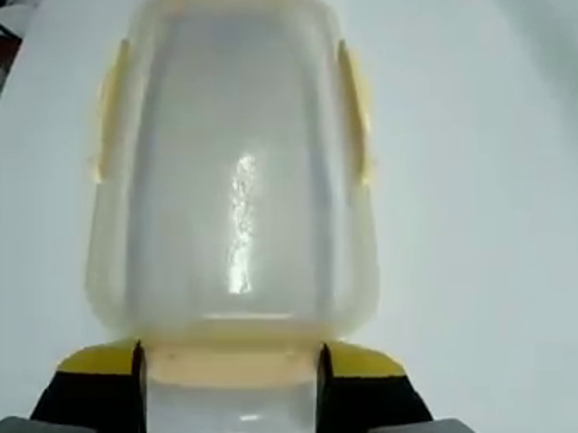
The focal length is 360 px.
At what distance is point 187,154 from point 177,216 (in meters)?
0.035

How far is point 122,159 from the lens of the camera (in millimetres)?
177

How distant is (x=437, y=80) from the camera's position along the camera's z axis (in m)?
0.244

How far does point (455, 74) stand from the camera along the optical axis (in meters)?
0.249

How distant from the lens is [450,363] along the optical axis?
0.186 metres

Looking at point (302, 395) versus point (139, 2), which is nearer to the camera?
point (302, 395)

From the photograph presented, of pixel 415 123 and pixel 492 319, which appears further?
pixel 415 123

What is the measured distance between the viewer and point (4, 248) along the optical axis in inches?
6.46

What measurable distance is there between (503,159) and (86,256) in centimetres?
28.7

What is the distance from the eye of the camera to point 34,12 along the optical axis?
293 millimetres

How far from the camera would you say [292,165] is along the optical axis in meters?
0.187

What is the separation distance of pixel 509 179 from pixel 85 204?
0.287 meters

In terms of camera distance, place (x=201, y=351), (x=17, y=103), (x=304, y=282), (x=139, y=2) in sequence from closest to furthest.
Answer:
(x=201, y=351), (x=304, y=282), (x=17, y=103), (x=139, y=2)

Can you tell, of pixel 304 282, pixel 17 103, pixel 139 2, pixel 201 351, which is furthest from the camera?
pixel 139 2

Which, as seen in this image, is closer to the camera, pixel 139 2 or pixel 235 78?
pixel 235 78

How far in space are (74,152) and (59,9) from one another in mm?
155

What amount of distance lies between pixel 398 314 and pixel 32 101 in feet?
0.900

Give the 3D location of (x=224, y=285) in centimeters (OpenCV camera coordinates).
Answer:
(-2.9, 3.2, 16.3)

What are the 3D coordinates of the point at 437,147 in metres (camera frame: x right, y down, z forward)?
(0.102, -0.044, 0.225)

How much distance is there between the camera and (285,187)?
0.601 ft

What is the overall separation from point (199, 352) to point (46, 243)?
0.128 m

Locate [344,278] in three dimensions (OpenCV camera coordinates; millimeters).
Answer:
(28, 31, 176)

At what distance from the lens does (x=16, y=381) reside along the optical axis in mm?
144
